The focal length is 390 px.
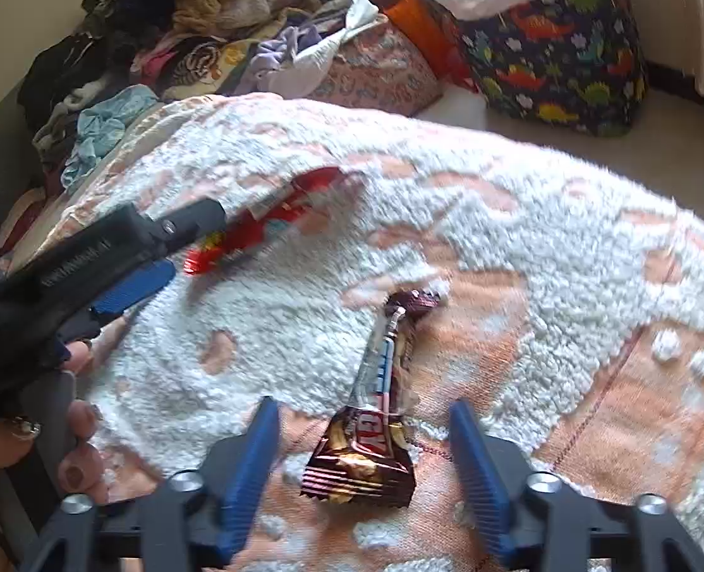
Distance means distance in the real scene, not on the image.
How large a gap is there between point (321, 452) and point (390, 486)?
0.074 feet

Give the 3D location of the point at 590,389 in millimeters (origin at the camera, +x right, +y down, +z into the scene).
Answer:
(74, 31, 101)

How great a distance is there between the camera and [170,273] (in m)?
0.23

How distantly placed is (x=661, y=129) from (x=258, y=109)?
105.2cm

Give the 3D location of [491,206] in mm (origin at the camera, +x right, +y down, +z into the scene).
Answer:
(60, -35, 158)

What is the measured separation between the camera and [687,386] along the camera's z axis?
0.284 ft

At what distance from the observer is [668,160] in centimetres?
69.6

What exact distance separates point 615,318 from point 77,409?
21.4 cm

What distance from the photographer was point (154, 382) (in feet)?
0.59

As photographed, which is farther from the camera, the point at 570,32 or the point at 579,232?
the point at 570,32

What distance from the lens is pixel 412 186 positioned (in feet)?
0.61

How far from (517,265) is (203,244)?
162 millimetres

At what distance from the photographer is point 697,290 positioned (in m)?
0.10

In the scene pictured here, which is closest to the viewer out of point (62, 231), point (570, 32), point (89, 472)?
point (89, 472)

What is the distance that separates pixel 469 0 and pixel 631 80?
18.18 inches

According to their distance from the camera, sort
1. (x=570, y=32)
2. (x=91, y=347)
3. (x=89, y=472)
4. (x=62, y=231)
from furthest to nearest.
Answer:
(x=570, y=32) > (x=62, y=231) > (x=91, y=347) > (x=89, y=472)

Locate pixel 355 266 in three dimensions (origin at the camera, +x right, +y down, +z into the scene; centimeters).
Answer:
(0.2, -0.9, 17.5)

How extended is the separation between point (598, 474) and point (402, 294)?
0.310 ft

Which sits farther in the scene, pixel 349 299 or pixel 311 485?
pixel 349 299

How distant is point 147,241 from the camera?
0.13 m

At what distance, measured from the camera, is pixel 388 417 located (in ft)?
0.36

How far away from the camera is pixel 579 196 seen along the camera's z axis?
14.4cm

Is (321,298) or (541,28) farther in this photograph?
(541,28)
